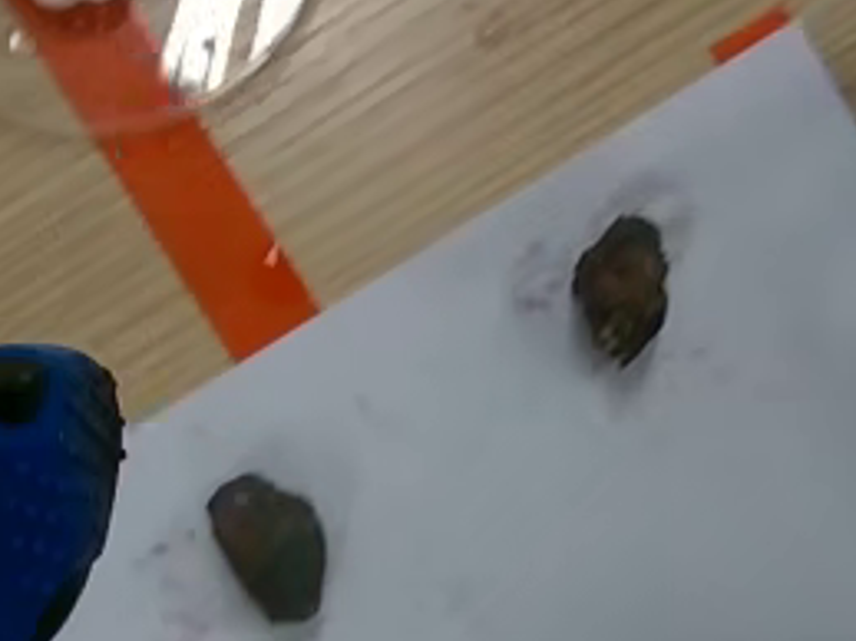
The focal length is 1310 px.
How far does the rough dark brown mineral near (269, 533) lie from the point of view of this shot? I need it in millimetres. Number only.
237
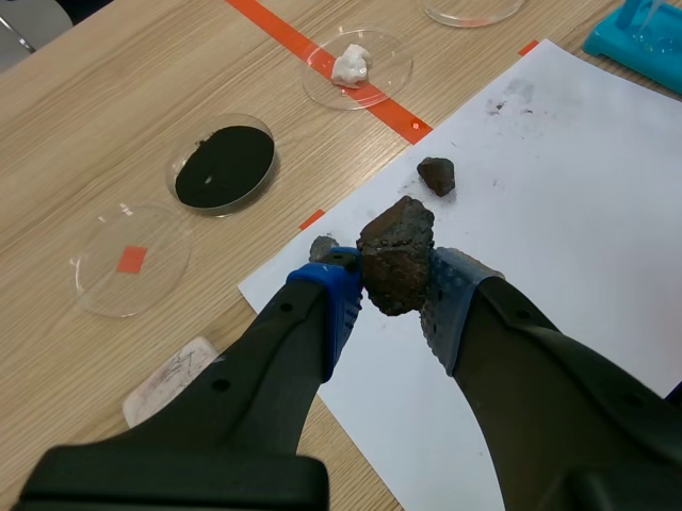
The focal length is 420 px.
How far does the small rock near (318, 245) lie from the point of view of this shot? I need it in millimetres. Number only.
260
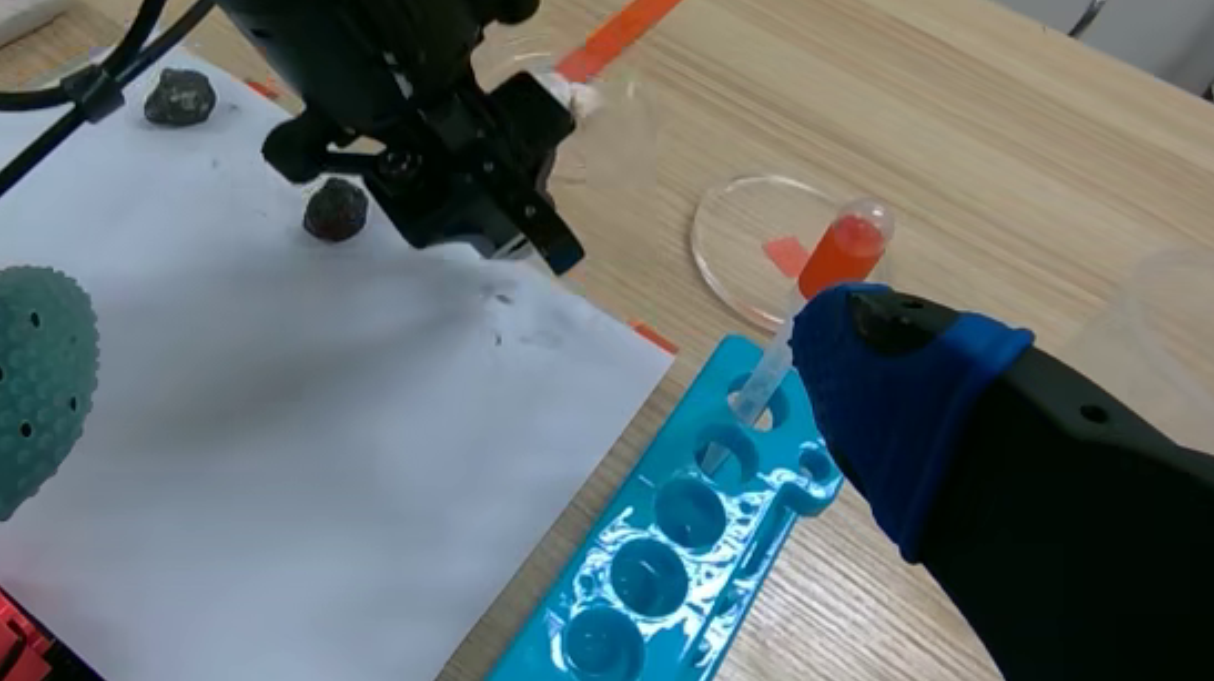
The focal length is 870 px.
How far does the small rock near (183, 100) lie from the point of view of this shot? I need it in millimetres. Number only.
376
